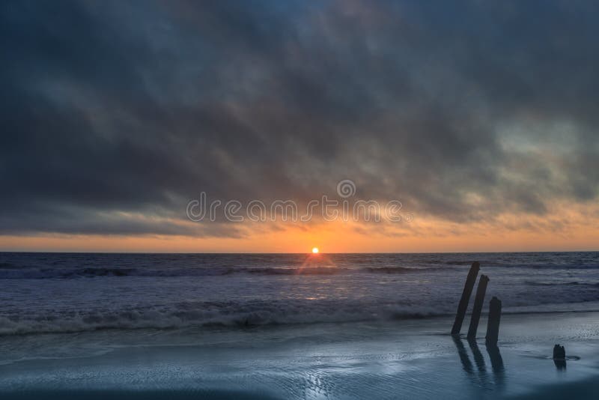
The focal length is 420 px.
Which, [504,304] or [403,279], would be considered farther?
[403,279]

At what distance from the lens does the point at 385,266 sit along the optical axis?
227 ft

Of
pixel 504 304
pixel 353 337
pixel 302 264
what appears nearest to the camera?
pixel 353 337

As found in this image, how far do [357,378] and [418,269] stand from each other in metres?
49.9

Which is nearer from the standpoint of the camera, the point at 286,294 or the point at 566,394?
the point at 566,394

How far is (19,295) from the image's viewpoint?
71.3ft

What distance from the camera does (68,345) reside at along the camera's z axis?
10977 mm

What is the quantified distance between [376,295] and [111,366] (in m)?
16.0

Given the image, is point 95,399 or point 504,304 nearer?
point 95,399

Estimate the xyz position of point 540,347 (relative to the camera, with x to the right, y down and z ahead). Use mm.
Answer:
(5936, 3617, 10250)

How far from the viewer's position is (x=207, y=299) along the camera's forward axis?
2092 centimetres

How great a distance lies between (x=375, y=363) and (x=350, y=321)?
22.4 feet

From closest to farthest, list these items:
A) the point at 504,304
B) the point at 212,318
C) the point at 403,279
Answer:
the point at 212,318
the point at 504,304
the point at 403,279

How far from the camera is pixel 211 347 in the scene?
422 inches

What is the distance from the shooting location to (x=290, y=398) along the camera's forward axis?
261 inches

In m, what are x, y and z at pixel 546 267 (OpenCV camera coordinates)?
(36.11, 9.81, 61.03)

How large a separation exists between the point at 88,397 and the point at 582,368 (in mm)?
9174

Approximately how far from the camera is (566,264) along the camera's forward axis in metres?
66.1

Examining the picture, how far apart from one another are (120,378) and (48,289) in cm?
2186

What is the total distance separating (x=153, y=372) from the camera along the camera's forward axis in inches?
322

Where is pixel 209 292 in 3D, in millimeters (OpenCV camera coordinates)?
(-5345, 5478, 24703)

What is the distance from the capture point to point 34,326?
13070 mm

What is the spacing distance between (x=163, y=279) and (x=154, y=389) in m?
30.5
